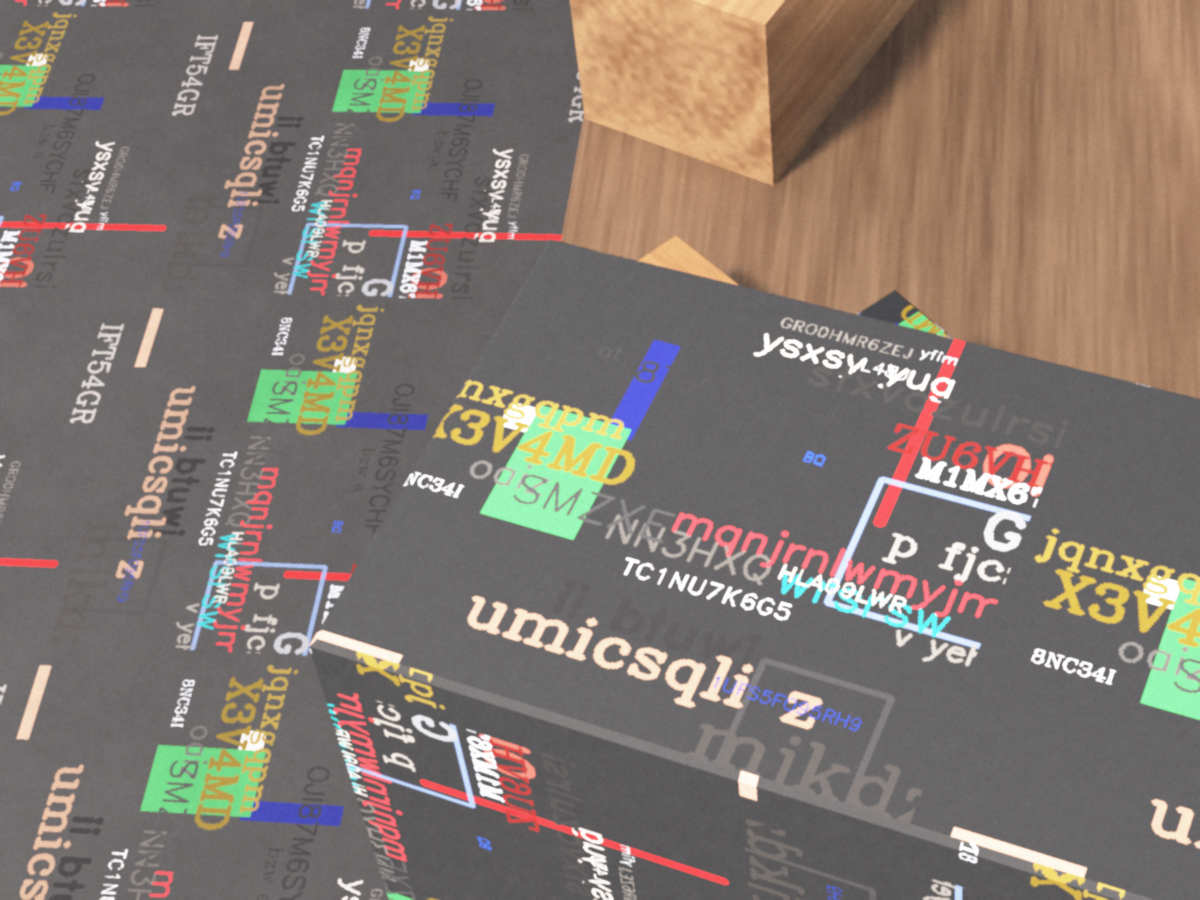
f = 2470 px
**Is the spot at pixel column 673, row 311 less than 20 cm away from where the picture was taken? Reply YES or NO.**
NO.

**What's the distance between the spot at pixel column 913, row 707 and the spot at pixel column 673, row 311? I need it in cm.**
Close to 6.2 cm.

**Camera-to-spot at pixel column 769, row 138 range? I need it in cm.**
Looks like 60.3 cm.

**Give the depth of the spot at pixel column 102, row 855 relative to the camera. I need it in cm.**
I'd say 147.7 cm.

